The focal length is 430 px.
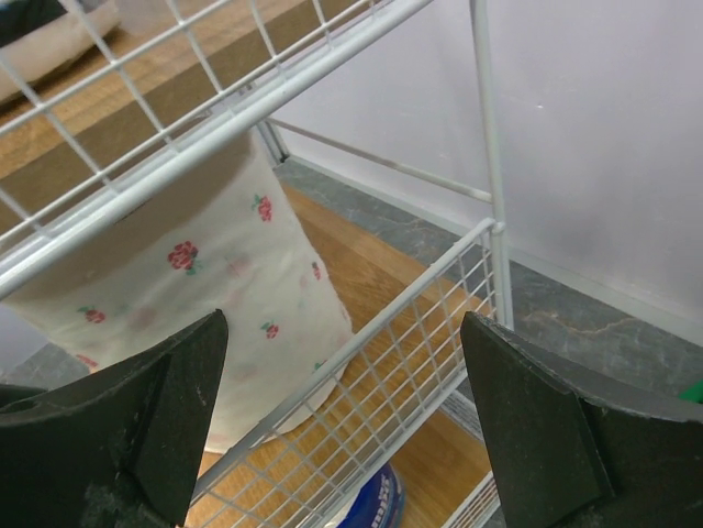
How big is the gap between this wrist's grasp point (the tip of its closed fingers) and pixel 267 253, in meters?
0.039

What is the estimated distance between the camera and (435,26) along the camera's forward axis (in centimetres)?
43.4

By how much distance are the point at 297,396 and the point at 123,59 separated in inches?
4.16

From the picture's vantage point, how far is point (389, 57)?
1.678 feet

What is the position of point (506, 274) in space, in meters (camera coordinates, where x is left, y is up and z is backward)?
(-0.068, -0.004, -0.184)

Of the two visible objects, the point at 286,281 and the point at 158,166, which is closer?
the point at 158,166

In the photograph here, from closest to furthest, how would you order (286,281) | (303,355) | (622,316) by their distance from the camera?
(286,281) < (303,355) < (622,316)

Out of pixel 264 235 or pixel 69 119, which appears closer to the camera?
pixel 69 119

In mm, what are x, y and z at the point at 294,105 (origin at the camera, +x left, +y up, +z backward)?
(99, 288, -772)

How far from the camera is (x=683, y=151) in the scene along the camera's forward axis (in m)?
0.337

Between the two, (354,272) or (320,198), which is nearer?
(354,272)

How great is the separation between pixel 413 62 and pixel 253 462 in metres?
0.451

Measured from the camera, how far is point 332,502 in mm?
181

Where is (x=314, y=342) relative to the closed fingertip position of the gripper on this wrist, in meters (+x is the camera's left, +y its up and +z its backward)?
(0.014, -0.014, -0.043)

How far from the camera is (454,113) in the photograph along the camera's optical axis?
19.51 inches

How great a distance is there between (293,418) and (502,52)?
376 millimetres

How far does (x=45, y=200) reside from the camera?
0.241ft

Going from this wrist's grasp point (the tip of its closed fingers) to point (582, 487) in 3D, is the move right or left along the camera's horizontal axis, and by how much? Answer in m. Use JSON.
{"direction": "right", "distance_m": 0.043}

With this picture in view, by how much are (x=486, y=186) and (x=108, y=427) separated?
0.523 meters

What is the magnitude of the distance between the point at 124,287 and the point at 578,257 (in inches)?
19.60

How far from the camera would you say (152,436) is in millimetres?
92

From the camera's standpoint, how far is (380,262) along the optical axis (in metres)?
0.258

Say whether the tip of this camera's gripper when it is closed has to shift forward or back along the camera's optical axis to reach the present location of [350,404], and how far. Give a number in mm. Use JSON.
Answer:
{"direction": "forward", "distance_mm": 46}

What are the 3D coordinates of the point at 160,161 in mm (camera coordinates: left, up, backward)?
(35, 19, -78)

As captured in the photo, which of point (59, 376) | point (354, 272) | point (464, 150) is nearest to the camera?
point (354, 272)

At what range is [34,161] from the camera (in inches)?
2.80

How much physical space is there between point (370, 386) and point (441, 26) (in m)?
0.384
